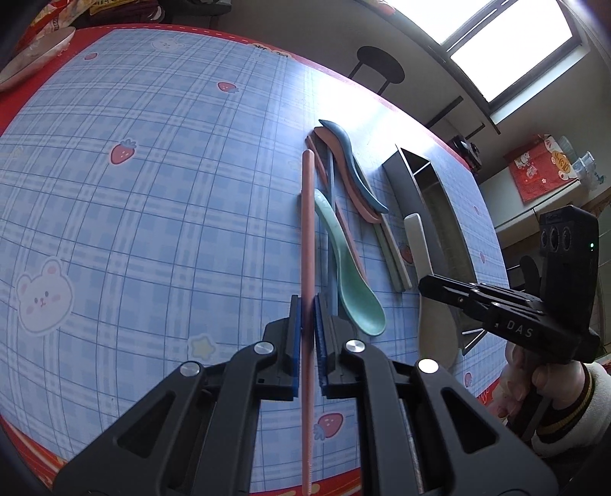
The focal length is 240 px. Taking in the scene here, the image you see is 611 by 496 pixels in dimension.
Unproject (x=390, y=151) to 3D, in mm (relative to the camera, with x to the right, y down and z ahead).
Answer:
(144, -158, 358)

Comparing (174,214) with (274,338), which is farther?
(174,214)

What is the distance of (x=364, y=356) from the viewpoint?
0.074 metres

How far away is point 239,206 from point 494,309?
20.7 cm

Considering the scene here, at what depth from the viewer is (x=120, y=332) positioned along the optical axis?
4.40 inches

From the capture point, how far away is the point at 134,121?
0.165 metres

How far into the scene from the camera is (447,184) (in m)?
0.443

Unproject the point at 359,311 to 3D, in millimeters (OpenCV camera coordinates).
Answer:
(47, 59, 199)

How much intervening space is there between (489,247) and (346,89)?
0.501 m

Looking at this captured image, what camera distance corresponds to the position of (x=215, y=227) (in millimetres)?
173

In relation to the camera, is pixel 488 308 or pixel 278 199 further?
pixel 278 199

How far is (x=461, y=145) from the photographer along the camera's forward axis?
1083 mm

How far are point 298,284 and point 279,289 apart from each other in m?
0.017

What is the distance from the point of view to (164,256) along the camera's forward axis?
0.146 metres

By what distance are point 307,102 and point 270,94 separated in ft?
0.192

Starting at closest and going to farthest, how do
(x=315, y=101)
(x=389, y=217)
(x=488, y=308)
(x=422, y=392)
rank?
(x=422, y=392) < (x=488, y=308) < (x=389, y=217) < (x=315, y=101)

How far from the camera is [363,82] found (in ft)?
3.320

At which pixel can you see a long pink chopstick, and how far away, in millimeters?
[307, 229], 120 millimeters
